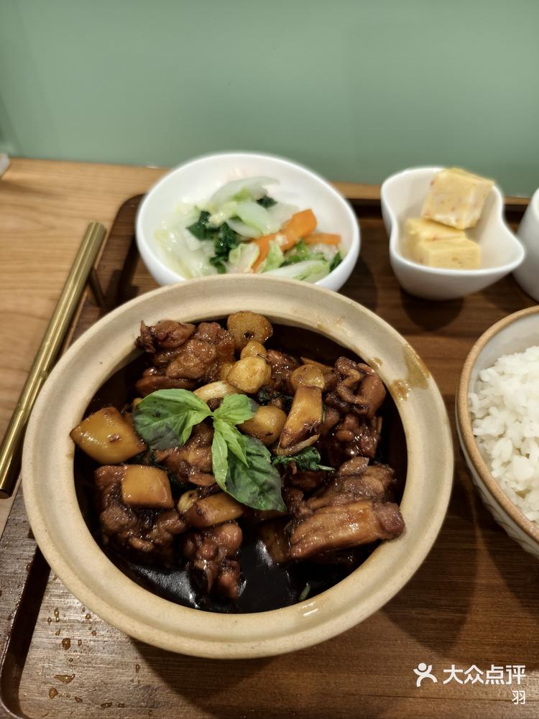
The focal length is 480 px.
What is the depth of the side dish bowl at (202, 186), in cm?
32.3
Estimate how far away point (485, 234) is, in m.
0.31
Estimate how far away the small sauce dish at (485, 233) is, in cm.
33.3
